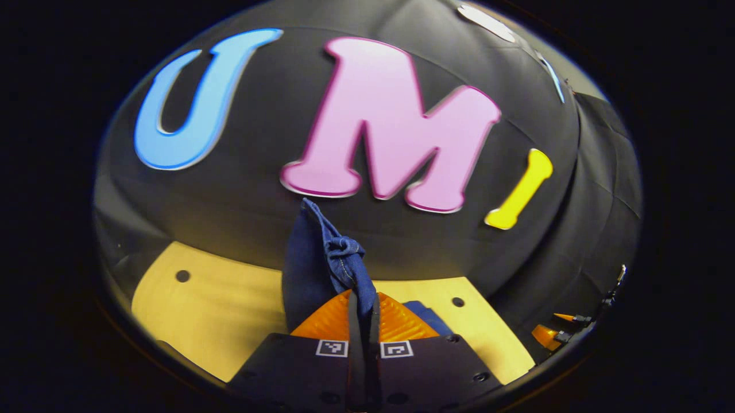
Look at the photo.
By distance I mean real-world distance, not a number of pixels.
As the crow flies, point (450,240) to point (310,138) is 39.5 cm.
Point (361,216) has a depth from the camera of 32.3 cm.
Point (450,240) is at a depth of 41.7 cm.
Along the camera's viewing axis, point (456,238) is 42.0 cm out.
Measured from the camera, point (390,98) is 20.9 cm away.
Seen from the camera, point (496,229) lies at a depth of 44.0 cm.
